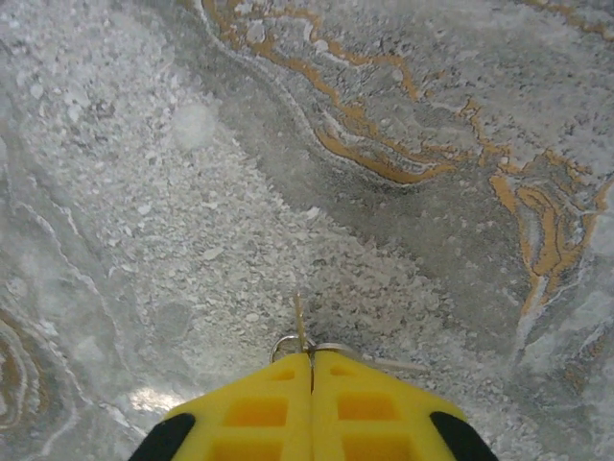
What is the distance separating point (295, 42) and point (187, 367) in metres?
0.092

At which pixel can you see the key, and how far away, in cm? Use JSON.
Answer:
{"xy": [300, 321], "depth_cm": 10.0}

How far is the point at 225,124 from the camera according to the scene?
98 millimetres

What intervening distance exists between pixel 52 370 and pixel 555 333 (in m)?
0.141

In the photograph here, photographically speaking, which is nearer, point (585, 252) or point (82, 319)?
point (585, 252)

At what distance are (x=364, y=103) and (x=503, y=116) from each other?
0.109 feet

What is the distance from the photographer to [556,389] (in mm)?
92

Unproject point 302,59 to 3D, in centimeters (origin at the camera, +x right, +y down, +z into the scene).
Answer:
(-0.2, -4.3, 9.4)

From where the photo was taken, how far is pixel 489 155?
0.295ft

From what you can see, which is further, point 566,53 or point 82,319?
point 82,319

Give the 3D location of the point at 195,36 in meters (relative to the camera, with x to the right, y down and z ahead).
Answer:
(-0.030, -0.050, 0.097)

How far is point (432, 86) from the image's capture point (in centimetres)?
9.0

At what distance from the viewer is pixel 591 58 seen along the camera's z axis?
0.278ft

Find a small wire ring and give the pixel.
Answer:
[285,344]

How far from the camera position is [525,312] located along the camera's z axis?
92 millimetres

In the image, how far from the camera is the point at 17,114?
0.106m

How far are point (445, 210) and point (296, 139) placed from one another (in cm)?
4.1

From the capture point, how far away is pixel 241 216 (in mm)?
100
